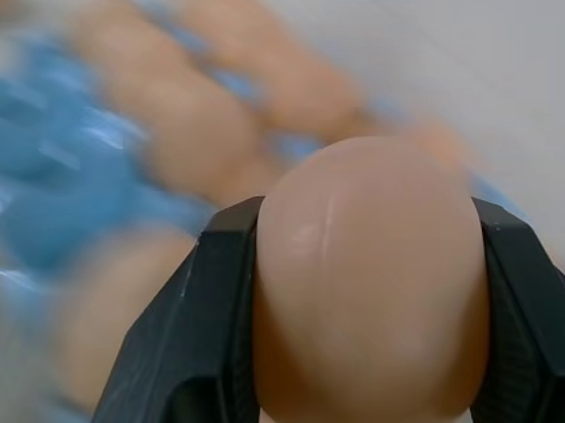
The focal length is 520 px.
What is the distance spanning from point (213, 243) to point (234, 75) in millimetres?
168

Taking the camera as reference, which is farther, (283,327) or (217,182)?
(217,182)

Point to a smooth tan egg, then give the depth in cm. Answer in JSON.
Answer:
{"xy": [367, 295], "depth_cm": 6.6}

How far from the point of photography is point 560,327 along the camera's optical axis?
0.06m

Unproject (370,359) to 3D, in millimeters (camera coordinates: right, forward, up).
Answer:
(11, 66, -18)

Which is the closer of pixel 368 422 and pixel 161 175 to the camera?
pixel 368 422

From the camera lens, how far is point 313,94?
213mm

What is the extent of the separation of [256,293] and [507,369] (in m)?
0.03

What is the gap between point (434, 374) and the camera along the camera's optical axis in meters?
0.07

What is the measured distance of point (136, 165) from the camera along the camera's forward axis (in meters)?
0.19

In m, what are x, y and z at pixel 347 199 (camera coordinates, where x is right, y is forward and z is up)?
(0.009, 0.070, 0.002)

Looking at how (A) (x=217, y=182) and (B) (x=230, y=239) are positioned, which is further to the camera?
(A) (x=217, y=182)

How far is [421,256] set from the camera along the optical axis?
0.222 feet

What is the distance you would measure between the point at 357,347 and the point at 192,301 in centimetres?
2.1

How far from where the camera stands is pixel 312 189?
0.07m

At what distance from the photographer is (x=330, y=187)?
0.07 meters

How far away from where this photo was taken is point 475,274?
6.9 centimetres

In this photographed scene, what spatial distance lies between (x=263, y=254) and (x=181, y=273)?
0.01 metres
